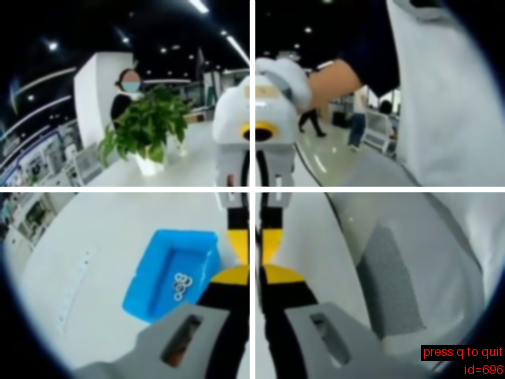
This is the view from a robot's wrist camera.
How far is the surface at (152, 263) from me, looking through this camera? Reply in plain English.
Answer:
Estimated at 22.3cm.
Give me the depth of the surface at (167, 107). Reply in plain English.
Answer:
Roughly 48.0cm.
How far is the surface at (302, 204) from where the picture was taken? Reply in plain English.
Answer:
I'd say 38.5cm.
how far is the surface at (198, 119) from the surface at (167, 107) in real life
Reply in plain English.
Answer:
Estimated: 228.6cm.
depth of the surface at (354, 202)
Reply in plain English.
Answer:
Maybe 31.5cm.
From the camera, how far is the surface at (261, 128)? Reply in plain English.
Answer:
It's roughly 11.5cm from the lens.
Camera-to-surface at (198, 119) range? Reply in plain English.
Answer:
Roughly 249.2cm.
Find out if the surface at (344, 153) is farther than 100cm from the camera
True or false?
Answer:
True
